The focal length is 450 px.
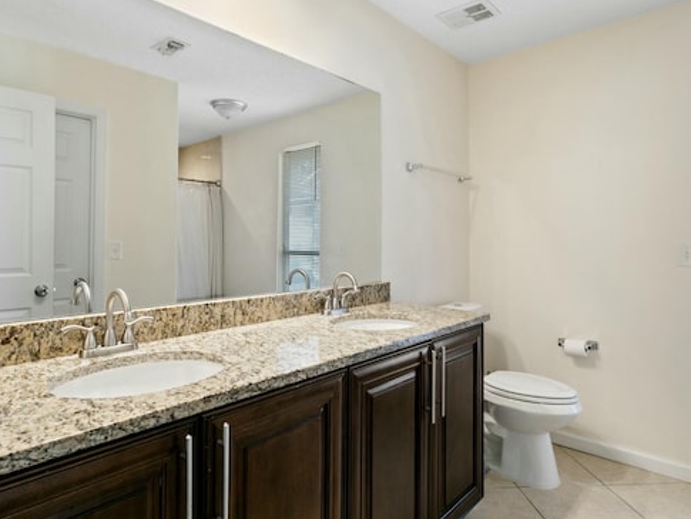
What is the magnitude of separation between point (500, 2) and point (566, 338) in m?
1.90

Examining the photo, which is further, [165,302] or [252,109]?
[252,109]

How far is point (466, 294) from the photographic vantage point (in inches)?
124

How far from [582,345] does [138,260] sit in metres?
2.39

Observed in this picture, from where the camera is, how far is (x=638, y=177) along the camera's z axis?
8.30ft

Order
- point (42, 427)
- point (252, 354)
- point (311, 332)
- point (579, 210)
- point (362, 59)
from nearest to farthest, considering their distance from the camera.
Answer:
point (42, 427)
point (252, 354)
point (311, 332)
point (362, 59)
point (579, 210)

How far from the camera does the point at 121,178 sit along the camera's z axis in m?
1.44

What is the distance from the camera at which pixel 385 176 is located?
2.40 metres

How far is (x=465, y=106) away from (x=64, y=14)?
249 cm

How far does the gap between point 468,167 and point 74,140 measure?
248cm

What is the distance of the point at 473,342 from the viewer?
1.97 m

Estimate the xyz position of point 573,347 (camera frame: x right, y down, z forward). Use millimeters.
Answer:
(1304, 501, 2673)

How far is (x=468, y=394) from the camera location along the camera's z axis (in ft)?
6.31

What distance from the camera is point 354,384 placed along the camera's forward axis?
1353 mm

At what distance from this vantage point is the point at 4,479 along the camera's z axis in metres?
0.69

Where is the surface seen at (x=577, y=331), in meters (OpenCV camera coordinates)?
(1.37, 0.42, 2.76)

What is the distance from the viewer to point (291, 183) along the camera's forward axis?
2062 millimetres

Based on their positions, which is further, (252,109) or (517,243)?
(517,243)

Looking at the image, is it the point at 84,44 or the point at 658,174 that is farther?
the point at 658,174

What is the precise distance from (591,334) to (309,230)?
5.87 feet

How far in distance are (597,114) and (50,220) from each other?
2.77m

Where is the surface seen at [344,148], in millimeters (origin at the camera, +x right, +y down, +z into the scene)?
(-10, -555, 2271)

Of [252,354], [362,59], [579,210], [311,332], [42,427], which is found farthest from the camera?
[579,210]
